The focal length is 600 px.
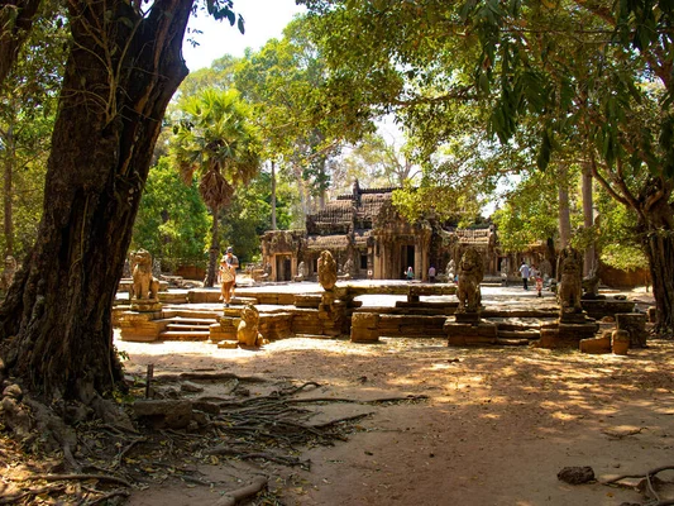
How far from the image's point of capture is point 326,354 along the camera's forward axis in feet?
34.4

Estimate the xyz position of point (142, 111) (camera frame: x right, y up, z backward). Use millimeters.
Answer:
(-1803, 1306, -5529)

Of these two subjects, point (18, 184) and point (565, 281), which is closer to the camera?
point (565, 281)

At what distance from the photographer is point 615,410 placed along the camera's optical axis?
20.3 feet

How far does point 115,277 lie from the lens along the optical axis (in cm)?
540

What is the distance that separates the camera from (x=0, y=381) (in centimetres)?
454

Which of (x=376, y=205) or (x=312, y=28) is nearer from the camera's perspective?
(x=312, y=28)

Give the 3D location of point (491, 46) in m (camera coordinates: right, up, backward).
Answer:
(0.84, 1.12, -3.23)

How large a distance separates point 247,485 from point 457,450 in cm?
186

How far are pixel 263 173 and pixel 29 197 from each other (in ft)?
76.5

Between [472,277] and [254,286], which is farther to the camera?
[254,286]

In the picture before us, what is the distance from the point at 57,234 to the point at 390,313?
9487 millimetres

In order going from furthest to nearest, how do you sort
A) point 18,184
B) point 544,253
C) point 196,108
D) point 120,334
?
point 544,253 > point 196,108 > point 18,184 > point 120,334

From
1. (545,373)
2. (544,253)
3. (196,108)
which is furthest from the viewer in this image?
(544,253)

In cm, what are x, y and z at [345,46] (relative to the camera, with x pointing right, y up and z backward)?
(14, 318, -916)

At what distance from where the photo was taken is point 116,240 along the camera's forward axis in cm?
534

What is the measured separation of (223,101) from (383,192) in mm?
14925

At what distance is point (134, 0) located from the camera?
580 centimetres

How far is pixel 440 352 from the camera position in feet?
35.0

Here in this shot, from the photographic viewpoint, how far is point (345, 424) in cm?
564

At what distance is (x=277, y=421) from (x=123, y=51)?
362 cm

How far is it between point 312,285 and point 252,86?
785 inches

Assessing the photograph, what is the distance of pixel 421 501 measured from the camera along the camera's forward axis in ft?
12.8
